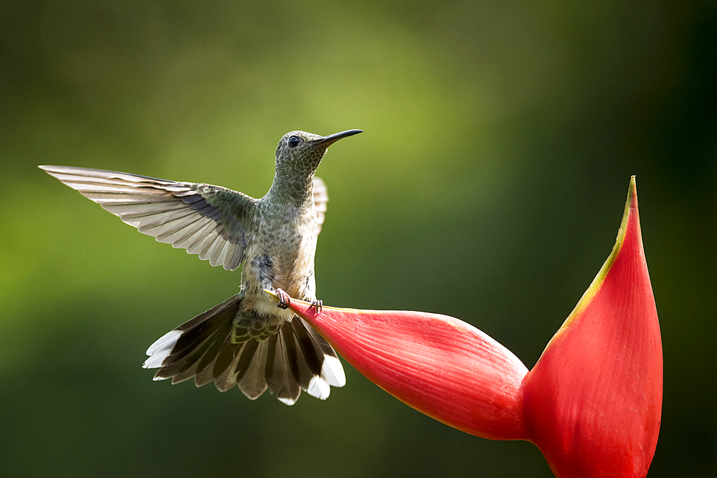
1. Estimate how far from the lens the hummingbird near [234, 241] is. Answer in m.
The camera is separated from the hummingbird near [234, 241] by 0.375 metres.
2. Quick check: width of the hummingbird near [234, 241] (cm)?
The estimated width of the hummingbird near [234, 241] is 11.9 centimetres.
